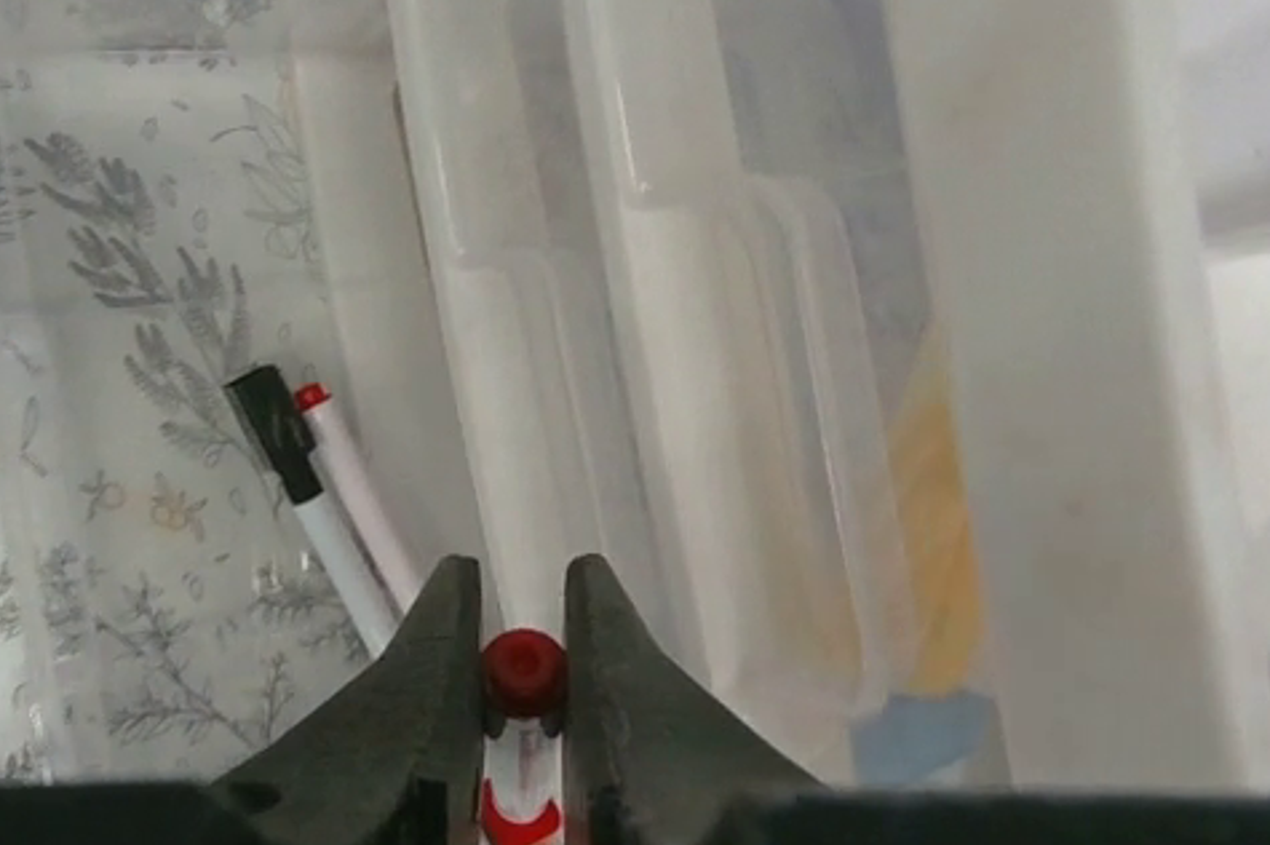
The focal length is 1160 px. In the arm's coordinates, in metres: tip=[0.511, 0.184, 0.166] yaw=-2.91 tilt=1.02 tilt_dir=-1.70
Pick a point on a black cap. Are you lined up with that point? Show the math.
Black cap: pixel (271, 418)
Where the gripper would land if lowered straight down: (216, 538)
Error right in the image: about 0.008 m
Error up in the image: about 0.029 m
Image right, in the arm's axes = (cos(yaw), sin(yaw)) = (cos(-2.91), sin(-2.91)) = (-0.973, -0.230)
Image up, in the arm's axes = (-sin(yaw), cos(yaw)) = (0.230, -0.973)
Move = error right * image right + error up * image up = 0.008 * (-0.973, -0.230) + 0.029 * (0.230, -0.973) = (-0.001, -0.030) m
Goal = tip + move = (0.511, 0.184) + (-0.001, -0.030) = (0.510, 0.154) m
Distance to move = sqrt((-0.001)^2 + (-0.030)^2) = 0.030 m
Lined up (within 0.02 m)? 0.030 >= 0.02, so no
